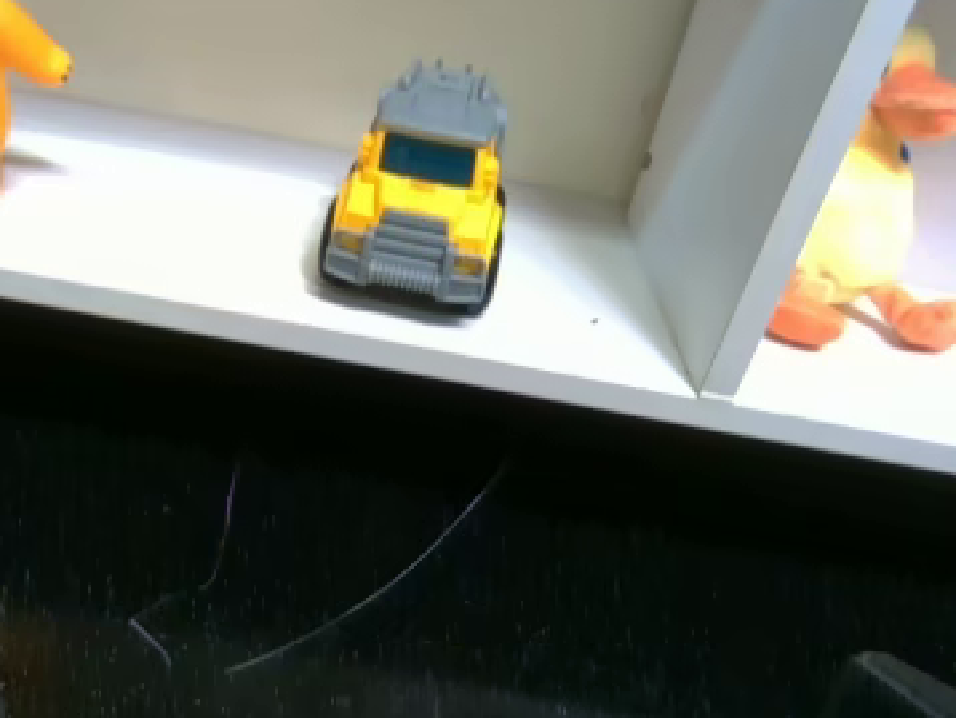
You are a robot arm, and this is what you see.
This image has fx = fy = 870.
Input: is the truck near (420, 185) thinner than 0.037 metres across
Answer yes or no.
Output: No
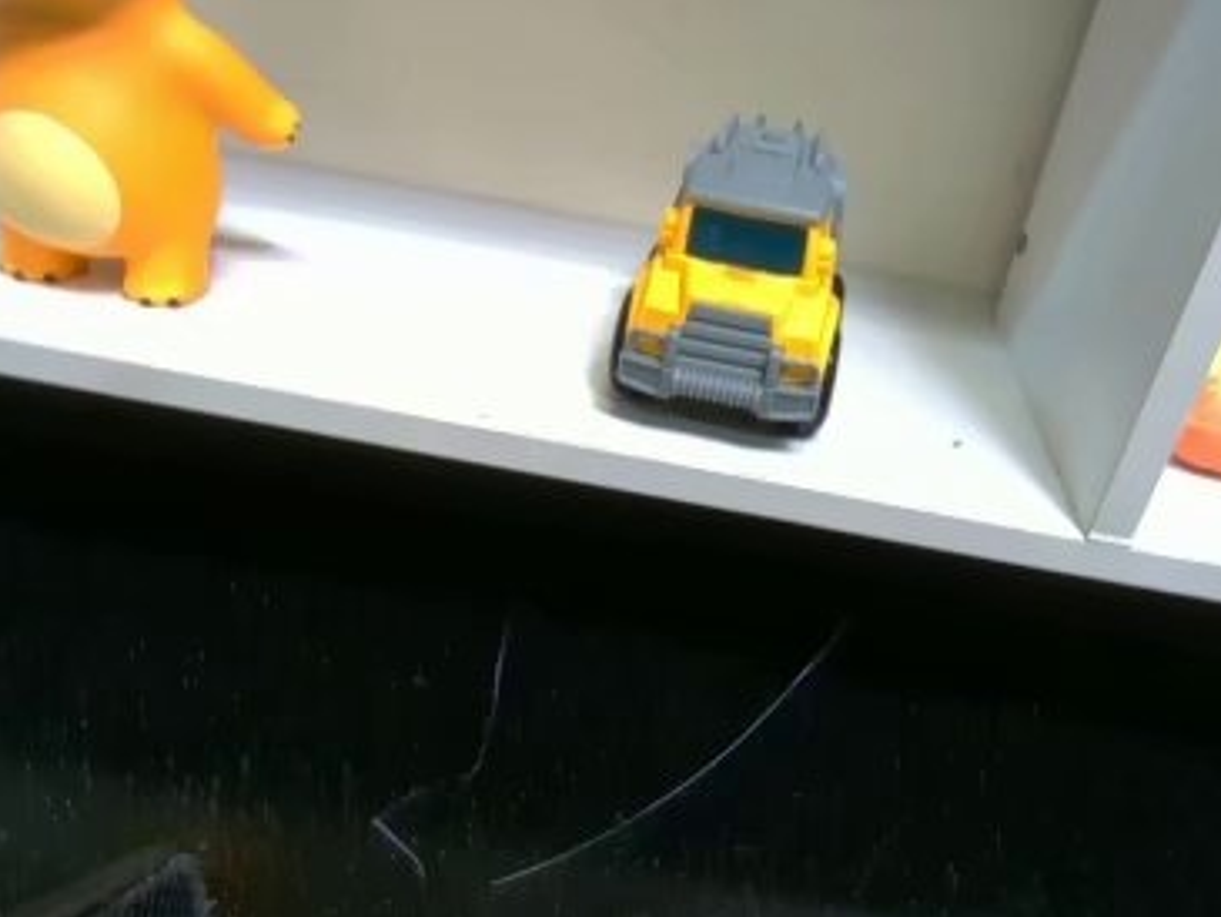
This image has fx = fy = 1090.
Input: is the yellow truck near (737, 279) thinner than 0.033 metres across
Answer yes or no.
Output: No
